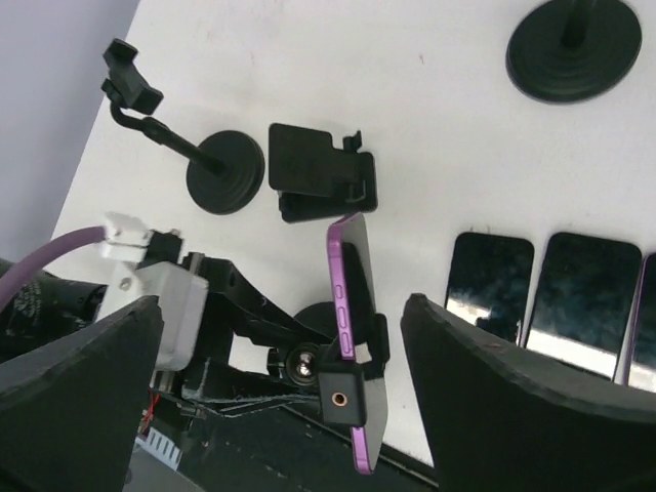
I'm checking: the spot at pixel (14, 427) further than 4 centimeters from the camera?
yes
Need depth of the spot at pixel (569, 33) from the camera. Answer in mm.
about 438 millimeters
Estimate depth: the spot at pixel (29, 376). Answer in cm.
about 7.6 centimeters
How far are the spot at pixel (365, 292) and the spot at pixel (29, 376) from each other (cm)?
about 19.8 centimeters
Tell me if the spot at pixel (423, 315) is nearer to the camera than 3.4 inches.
no
